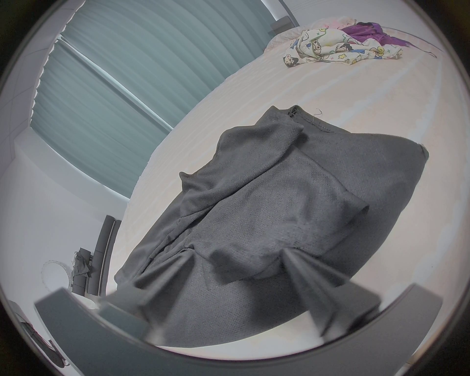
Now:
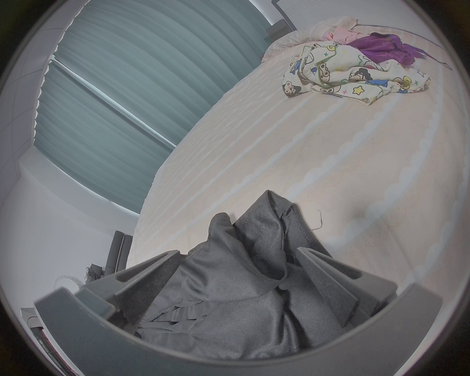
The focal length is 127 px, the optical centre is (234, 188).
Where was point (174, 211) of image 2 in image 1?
[174, 164]
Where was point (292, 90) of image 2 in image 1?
[291, 61]
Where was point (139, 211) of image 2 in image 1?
[130, 195]
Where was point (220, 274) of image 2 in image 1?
[230, 169]
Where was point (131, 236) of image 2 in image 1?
[121, 221]
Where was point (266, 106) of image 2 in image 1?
[268, 75]
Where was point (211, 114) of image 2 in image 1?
[214, 94]
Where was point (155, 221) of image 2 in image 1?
[151, 183]
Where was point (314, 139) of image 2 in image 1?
[308, 81]
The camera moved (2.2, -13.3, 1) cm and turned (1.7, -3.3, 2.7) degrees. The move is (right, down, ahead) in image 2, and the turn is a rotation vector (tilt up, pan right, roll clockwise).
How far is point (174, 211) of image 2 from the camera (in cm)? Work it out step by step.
Same point in image 1: (174, 164)
Lens distortion: too large to triangulate
Depth by eye ≈ 38.5 cm
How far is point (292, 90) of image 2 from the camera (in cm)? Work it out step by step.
Same point in image 1: (291, 61)
Lens distortion: too large to triangulate
Depth by eye ≈ 23.9 cm
